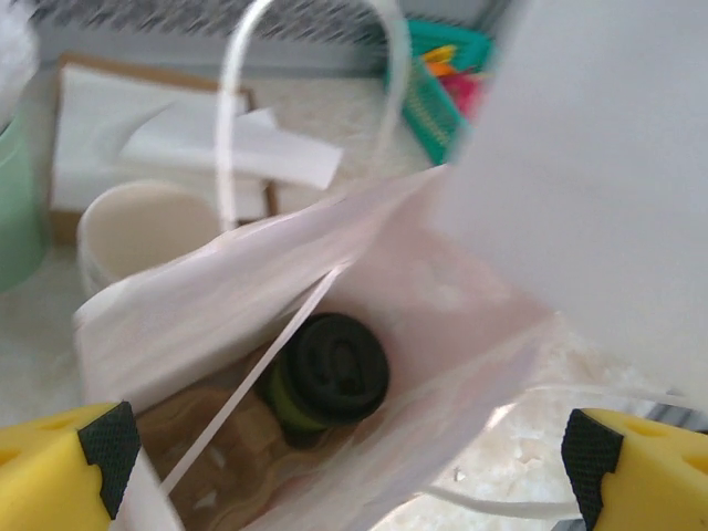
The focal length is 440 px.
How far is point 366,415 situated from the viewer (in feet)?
1.06

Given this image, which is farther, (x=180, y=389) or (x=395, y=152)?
(x=395, y=152)

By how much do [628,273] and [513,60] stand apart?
0.381ft

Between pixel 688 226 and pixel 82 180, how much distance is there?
17.88 inches

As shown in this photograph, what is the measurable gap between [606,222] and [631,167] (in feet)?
0.09

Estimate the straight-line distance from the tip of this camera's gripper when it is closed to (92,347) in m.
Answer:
0.11

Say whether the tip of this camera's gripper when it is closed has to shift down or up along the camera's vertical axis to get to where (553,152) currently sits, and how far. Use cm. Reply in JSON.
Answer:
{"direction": "up", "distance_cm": 9.0}

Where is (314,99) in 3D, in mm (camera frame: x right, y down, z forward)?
(-51, -270, 689)

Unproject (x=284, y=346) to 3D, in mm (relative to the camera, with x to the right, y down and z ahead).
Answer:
(-46, 58, 325)

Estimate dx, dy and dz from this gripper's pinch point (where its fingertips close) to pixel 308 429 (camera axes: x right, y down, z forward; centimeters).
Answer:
(-3.2, 9.7, 26.2)

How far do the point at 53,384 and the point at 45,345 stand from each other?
3.5 cm

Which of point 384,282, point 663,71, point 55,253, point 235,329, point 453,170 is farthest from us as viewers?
point 55,253

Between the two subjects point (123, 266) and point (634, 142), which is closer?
point (634, 142)

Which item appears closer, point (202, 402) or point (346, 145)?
point (202, 402)

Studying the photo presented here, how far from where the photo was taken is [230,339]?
31.9 centimetres

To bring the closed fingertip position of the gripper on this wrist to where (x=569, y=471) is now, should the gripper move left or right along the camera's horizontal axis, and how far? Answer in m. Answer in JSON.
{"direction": "right", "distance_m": 0.048}

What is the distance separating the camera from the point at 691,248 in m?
0.19

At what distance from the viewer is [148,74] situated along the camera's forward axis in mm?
495

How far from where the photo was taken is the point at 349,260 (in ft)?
1.09

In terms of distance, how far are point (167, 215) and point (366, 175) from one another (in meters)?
0.39

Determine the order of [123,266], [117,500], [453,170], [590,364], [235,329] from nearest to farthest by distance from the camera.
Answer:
1. [117,500]
2. [453,170]
3. [123,266]
4. [235,329]
5. [590,364]

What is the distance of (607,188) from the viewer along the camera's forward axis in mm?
200

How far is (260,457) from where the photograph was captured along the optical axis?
1.138 feet

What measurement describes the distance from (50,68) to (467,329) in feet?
1.89

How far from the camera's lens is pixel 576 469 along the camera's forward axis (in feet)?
0.30

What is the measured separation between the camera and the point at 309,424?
33.7 cm

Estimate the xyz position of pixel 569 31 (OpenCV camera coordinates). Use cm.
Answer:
(9.4, -10.1, 18.3)
